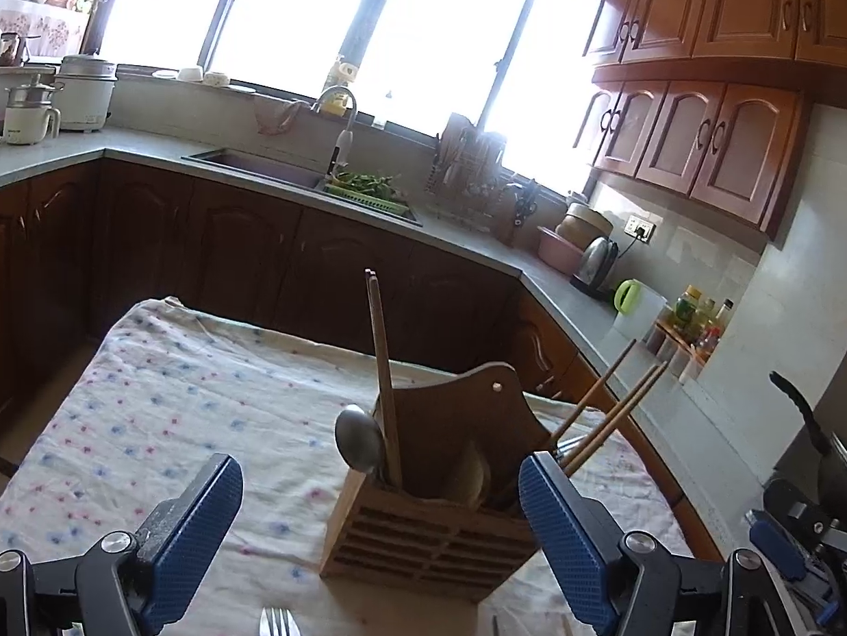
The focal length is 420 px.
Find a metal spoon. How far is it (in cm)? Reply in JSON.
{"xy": [360, 436], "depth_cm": 20.6}
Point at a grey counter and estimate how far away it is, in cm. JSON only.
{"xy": [55, 162], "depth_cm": 81.4}
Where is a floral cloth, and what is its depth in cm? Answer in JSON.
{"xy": [158, 388], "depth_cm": 39.1}
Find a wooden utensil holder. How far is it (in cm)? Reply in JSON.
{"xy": [432, 532], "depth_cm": 25.4}
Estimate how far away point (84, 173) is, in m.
0.983
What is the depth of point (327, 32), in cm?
150.9
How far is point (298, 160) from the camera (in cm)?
158.2
